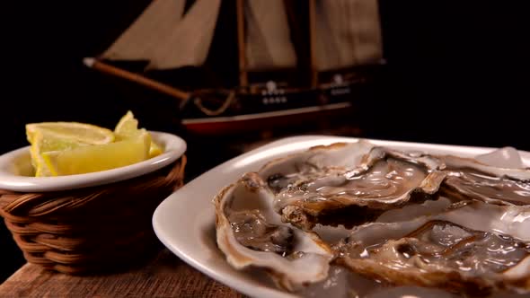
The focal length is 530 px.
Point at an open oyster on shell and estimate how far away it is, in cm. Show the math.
Pixel: (348, 182)
Edge pixels: (273, 189), (444, 173)
Size in the image = √((444 − 273)² + (189 − 173)²) = 172 px
Physical size ≈ 8.6 cm
Distance = focal length × physical size / size in the image = 530 × 8.6 / 172 = 26.5 cm
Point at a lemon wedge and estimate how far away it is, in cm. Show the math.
Pixel: (98, 156)
Edge pixels: (43, 167), (149, 146)
Size in the image = √((149 − 43)² + (167 − 146)²) = 108 px
Physical size ≈ 6.1 cm
Distance = focal length × physical size / size in the image = 530 × 6.1 / 108 = 29.9 cm
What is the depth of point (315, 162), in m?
0.303
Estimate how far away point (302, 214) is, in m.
0.237
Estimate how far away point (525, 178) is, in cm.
26.4
